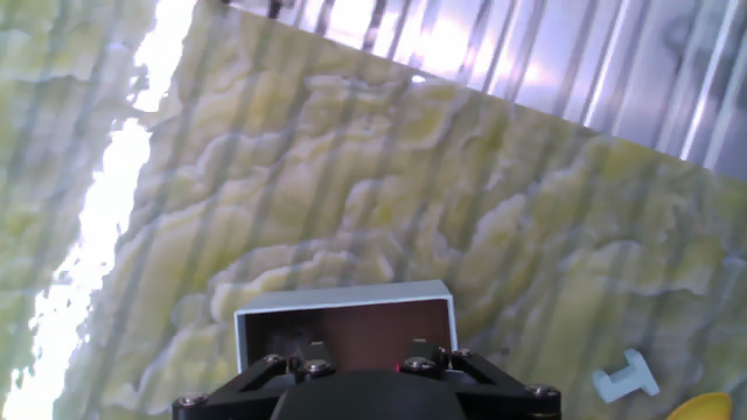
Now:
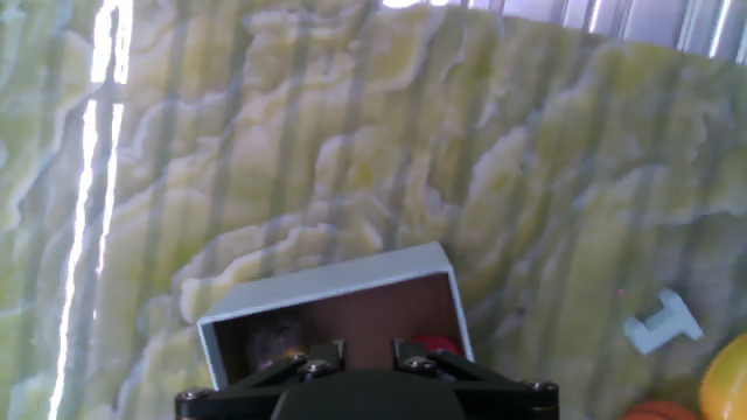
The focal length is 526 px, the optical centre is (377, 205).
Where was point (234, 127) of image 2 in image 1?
[283, 162]
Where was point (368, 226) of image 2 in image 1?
[382, 259]
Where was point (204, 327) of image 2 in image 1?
[239, 317]
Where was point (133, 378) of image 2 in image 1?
[158, 362]
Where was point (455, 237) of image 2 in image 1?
[456, 278]
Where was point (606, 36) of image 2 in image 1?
[598, 132]
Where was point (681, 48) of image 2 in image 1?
[658, 150]
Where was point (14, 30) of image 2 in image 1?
[116, 59]
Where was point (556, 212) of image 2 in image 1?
[543, 270]
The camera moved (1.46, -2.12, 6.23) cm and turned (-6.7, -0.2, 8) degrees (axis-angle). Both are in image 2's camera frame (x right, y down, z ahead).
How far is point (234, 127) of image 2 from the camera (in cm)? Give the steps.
Match in image 1: (283, 162)
Lens distortion: small
With the camera's turn undone = (283, 162) rotated by (6.7, 0.2, -8) degrees = (274, 113)
Shift in x = 274 - 234 = 40 px
Pixels from centre = 274 - 377 = -103 px
Depth = (focal length * move right - pixels from centre * move ahead) / shift = (526 * 1.46 - (-103) * 6.23) / 40 = (767.96 - (-641.69)) / 40 = 1409.65 / 40 = 35.2 cm
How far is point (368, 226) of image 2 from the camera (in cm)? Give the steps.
Match in image 1: (382, 259)
Lens distortion: small
With the camera's turn undone = (382, 259) rotated by (6.7, 0.2, -8) degrees = (387, 196)
Shift in y = 196 - 226 = -30 px
Pixels from centre = 196 - 205 = -9 px
Depth = (focal length * move down - pixels from centre * move ahead) / shift = (526 * (-2.12) - (-9) * 6.23) / (-30) = (-1115.12 - (-56.07)) / (-30) = -1059.05 / (-30) = 35.3 cm
